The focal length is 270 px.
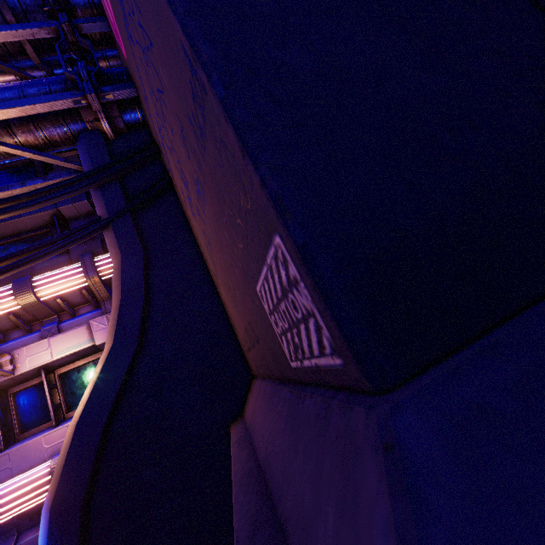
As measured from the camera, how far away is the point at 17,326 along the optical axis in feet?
25.8

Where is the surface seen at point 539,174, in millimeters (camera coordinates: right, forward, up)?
(1331, 1358, 490)

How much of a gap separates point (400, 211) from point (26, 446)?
31.9 ft

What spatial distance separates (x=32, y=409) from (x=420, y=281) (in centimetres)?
1041

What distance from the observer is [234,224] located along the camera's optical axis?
1.89 metres

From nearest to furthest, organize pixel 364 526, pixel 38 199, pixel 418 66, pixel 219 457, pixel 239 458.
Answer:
pixel 364 526
pixel 418 66
pixel 239 458
pixel 219 457
pixel 38 199

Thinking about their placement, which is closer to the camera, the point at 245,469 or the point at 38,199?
the point at 245,469

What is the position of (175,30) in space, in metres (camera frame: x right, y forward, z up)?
(-0.52, 1.47, 1.31)

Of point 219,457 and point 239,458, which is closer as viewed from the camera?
point 239,458

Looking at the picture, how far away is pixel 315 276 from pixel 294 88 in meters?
0.94

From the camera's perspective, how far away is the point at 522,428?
2.38ft

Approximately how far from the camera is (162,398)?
4.77 metres

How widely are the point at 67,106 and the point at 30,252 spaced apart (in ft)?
9.81

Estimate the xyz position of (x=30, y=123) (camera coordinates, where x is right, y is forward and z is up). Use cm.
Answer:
(-503, 566, 310)

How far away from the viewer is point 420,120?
136cm

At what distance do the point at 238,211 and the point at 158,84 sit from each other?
2097mm

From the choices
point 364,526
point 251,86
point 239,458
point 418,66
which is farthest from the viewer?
point 239,458

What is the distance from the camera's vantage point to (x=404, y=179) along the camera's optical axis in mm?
1210

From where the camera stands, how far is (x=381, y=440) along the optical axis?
0.78m

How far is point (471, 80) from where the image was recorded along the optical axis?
1544 millimetres

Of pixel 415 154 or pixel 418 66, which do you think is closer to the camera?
pixel 415 154

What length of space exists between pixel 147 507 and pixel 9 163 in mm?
11907

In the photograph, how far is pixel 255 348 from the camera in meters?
3.38
